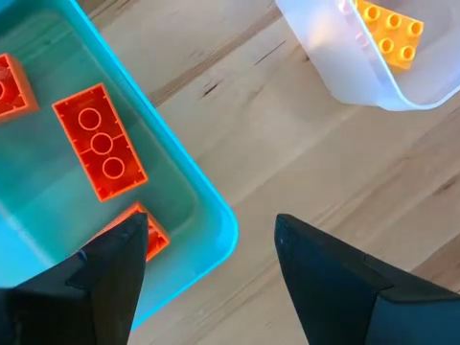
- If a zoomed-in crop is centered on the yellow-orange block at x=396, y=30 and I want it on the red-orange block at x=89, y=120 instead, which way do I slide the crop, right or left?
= left
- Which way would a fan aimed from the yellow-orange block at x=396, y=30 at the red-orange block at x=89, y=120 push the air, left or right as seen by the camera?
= left
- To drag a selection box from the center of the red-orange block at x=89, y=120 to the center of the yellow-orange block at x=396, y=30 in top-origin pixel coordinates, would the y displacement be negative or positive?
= negative
